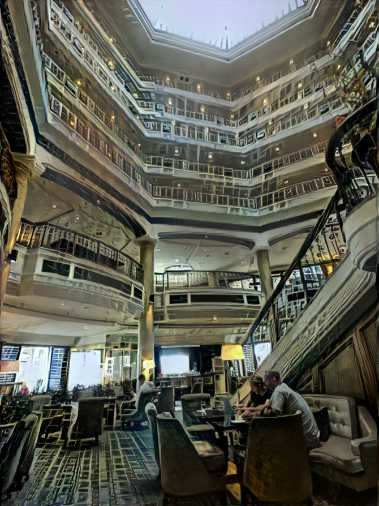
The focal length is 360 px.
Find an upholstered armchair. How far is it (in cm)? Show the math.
Position in the image: (188, 461)
Edges: (156, 417), (211, 492)
Size in the image = √((211 − 156)² + (492 − 417)²) = 93 px
Real size ≈ 90.5 cm
Depth = focal length × real size ÷ size in the image = 360 × 90.5 ÷ 93 = 350.3 cm
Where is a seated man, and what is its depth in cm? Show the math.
Position in the image: (291, 406)
Edges: (265, 372), (319, 445)
Size in the image = √((319 − 265)² + (445 − 372)²) = 91 px
Real size ≈ 93.1 cm
Depth = focal length × real size ÷ size in the image = 360 × 93.1 ÷ 91 = 368.3 cm
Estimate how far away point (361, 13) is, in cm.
414.6
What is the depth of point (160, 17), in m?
4.298
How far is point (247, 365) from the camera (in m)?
3.712
